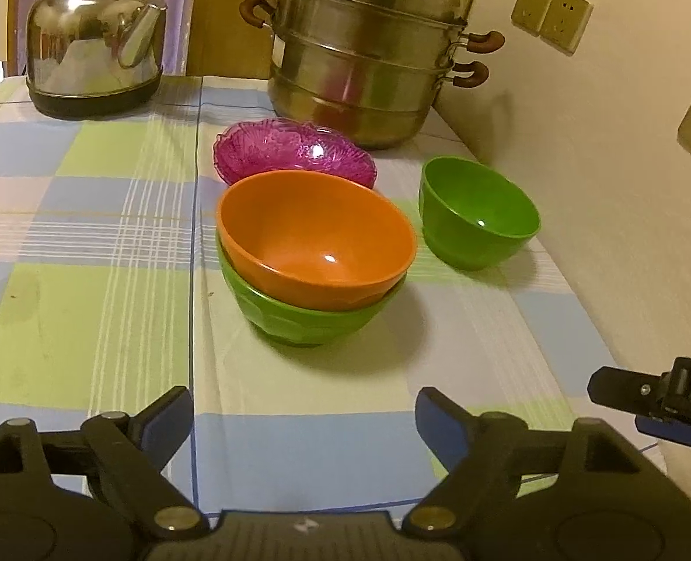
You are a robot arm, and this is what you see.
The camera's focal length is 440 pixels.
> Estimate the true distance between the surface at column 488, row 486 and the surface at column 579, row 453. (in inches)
I get 0.9 inches.
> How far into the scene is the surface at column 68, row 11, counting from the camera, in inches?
It's 16.2 inches away.
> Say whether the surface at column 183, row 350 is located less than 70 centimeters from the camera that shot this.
Yes
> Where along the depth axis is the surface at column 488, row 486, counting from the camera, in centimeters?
The depth is 7.0 centimeters.
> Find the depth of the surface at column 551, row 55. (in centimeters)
54.5 centimeters or so.
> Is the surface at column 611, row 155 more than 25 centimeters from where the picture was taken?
Yes
